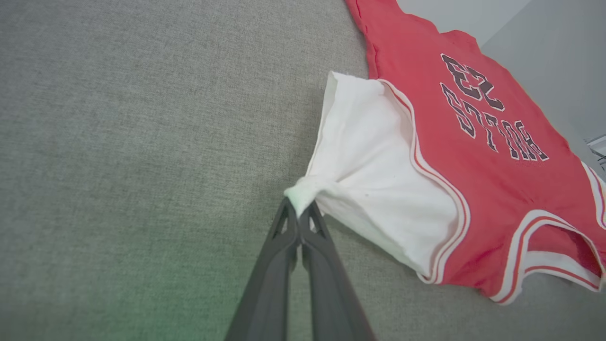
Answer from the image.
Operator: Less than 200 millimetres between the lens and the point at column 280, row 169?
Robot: yes
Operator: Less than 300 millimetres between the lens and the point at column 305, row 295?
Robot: yes
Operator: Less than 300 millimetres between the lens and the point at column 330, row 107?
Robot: yes
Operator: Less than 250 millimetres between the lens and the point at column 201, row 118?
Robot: yes
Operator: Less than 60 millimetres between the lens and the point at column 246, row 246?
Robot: no
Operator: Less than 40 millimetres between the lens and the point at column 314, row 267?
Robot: no
